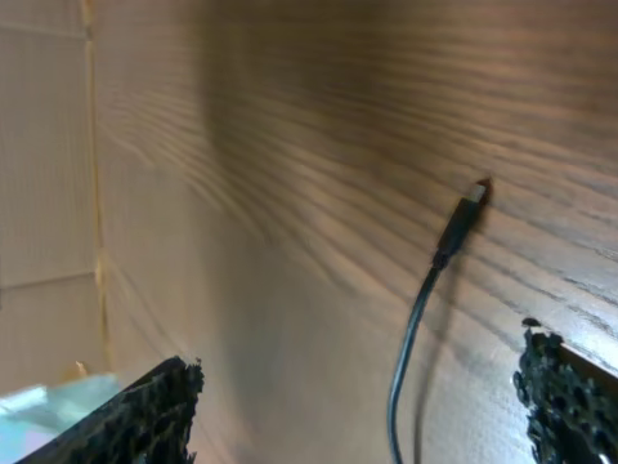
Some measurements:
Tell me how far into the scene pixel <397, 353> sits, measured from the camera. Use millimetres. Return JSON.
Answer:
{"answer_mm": 207}
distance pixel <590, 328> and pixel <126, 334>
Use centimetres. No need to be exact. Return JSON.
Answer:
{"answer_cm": 67}
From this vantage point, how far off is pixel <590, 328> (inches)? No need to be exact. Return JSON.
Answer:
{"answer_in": 5}
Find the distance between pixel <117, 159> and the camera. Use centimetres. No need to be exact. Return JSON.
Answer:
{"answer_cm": 59}
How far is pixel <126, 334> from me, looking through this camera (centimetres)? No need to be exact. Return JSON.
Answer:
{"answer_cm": 67}
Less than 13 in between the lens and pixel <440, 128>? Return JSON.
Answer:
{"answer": true}
